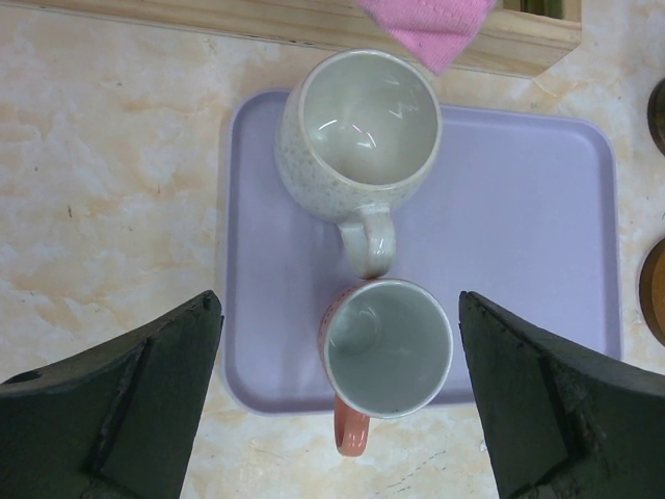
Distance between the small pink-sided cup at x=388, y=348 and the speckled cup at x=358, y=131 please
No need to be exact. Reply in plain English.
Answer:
The direct distance between the small pink-sided cup at x=388, y=348 and the speckled cup at x=358, y=131 works out to 6 inches.
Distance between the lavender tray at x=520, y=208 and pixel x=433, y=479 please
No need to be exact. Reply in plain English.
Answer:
The direct distance between the lavender tray at x=520, y=208 and pixel x=433, y=479 works out to 9 inches.
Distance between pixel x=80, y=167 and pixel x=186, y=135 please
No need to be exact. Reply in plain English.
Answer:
The direct distance between pixel x=80, y=167 and pixel x=186, y=135 works out to 3 inches.
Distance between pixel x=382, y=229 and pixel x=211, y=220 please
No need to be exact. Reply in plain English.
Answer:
The direct distance between pixel x=382, y=229 and pixel x=211, y=220 works out to 5 inches.
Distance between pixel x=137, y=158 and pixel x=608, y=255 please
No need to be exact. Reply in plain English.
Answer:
The direct distance between pixel x=137, y=158 and pixel x=608, y=255 works out to 15 inches.
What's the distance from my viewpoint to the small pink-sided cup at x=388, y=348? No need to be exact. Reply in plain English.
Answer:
From the viewpoint of this photo, the small pink-sided cup at x=388, y=348 is 10 inches away.
